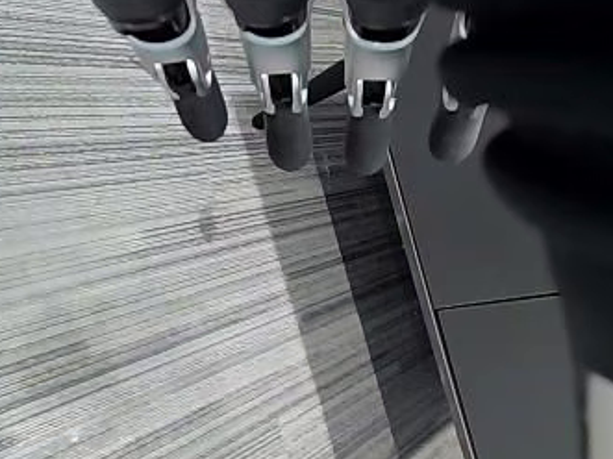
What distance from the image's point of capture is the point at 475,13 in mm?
62

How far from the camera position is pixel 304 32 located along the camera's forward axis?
0.134 metres

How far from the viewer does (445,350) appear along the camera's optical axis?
0.686 meters

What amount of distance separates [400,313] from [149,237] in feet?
1.611

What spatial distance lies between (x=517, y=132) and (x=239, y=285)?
738 mm

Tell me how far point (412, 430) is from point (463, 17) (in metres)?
1.003

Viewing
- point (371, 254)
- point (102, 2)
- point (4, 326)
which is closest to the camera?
point (102, 2)

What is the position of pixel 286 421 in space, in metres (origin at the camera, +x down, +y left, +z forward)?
(0.268, 0.027, 0.801)

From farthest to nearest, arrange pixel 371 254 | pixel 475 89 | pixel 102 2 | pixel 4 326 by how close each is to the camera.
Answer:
1. pixel 371 254
2. pixel 4 326
3. pixel 102 2
4. pixel 475 89

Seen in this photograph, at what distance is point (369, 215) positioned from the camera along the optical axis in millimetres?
1003

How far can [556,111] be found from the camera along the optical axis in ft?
0.190

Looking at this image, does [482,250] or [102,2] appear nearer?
[102,2]

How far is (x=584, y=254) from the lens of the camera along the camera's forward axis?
0.204 feet

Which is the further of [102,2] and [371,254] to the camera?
[371,254]

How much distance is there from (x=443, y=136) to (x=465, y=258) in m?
0.518

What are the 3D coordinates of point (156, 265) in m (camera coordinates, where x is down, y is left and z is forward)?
(0.045, 0.179, 0.709)

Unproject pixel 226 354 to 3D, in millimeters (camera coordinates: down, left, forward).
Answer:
(164, 102, 755)

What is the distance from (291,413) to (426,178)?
388mm

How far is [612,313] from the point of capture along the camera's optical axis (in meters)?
0.063

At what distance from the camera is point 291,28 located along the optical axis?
0.420ft

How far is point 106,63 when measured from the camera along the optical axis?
72.1cm

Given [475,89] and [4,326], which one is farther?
[4,326]

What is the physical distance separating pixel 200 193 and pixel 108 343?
0.227m
